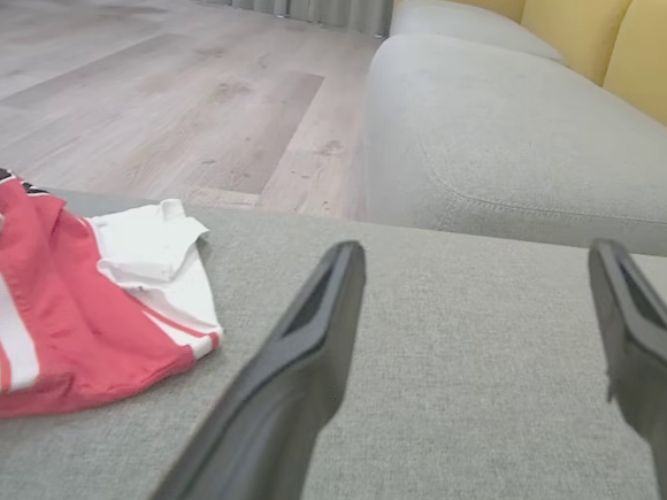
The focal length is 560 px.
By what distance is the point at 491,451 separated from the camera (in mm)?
235

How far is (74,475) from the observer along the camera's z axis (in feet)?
0.742

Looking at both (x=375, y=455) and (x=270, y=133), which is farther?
(x=270, y=133)

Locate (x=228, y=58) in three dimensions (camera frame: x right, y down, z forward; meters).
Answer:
(-0.421, -0.791, 2.419)

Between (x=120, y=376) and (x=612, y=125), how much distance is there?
32.74 inches

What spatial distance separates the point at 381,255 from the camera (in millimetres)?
390

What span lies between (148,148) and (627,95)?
1234 mm

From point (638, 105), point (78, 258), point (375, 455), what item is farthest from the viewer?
point (638, 105)

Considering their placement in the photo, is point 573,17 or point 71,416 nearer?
point 71,416

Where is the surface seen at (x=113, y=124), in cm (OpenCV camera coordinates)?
(-55.6, -32.9, 160.3)

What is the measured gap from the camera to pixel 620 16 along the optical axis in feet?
4.876

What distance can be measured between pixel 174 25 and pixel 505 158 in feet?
8.359

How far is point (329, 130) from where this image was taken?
178.3 centimetres

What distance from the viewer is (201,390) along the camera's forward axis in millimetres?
262

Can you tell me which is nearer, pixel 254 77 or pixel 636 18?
pixel 636 18

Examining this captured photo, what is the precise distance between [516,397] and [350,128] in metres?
1.640

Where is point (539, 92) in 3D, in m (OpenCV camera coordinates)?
(0.373, -0.291, 0.970)

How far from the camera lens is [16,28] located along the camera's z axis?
7.683 feet

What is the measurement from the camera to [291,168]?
1.476 meters

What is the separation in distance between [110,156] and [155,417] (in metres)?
1.278

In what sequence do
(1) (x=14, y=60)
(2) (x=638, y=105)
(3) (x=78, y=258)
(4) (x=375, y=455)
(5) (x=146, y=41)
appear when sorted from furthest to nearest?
(5) (x=146, y=41)
(1) (x=14, y=60)
(2) (x=638, y=105)
(3) (x=78, y=258)
(4) (x=375, y=455)

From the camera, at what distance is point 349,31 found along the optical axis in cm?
352.7

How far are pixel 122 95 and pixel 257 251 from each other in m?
1.605
